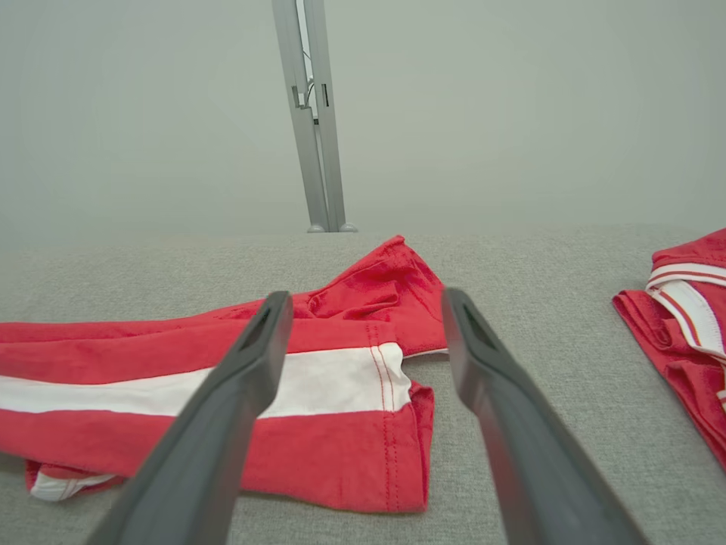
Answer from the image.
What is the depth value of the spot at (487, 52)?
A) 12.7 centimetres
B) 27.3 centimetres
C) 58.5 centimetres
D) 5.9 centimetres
C
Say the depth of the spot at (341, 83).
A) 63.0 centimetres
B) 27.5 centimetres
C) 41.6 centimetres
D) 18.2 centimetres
A
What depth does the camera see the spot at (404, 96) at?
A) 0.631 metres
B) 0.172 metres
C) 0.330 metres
A
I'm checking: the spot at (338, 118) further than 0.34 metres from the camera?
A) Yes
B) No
A
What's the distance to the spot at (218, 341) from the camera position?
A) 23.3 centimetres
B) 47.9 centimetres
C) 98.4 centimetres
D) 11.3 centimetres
A
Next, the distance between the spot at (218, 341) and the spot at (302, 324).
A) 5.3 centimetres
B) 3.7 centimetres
A
